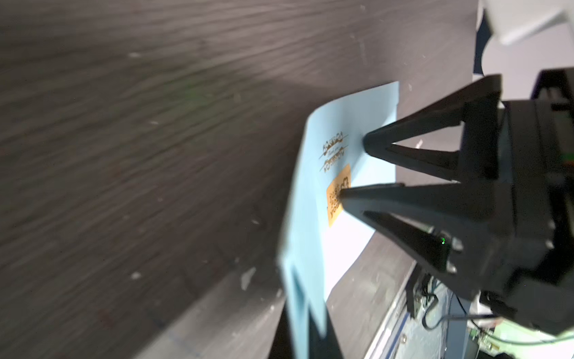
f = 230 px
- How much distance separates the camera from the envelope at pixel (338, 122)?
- roughly 0.14 meters
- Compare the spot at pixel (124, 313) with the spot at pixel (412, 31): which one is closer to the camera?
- the spot at pixel (124, 313)
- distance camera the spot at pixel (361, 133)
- roughly 0.16 meters
